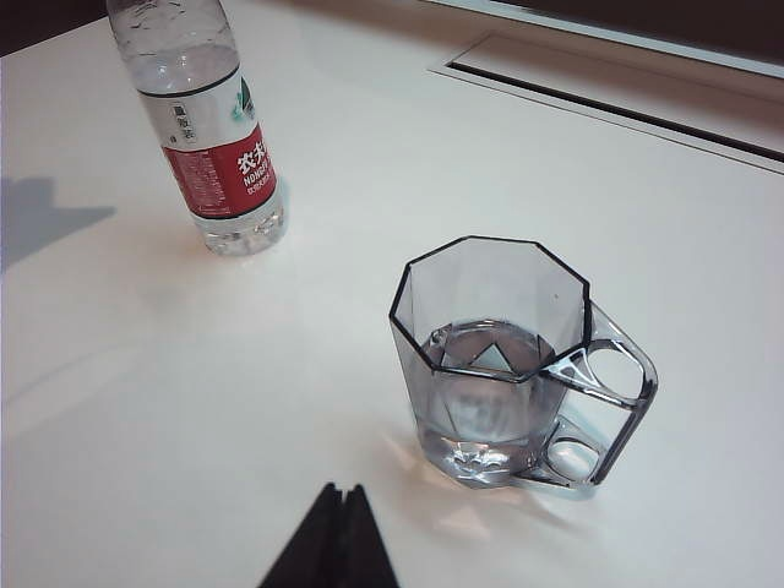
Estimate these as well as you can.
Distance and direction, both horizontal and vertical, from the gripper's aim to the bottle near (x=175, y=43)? left 12 cm and up 4 cm
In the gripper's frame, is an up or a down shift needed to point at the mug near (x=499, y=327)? down
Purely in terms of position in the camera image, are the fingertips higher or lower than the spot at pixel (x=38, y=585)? higher
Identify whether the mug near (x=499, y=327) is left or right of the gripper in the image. right
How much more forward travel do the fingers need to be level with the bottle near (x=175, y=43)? 26 cm
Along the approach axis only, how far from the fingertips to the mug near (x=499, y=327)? 17 cm
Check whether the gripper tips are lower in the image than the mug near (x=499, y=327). yes
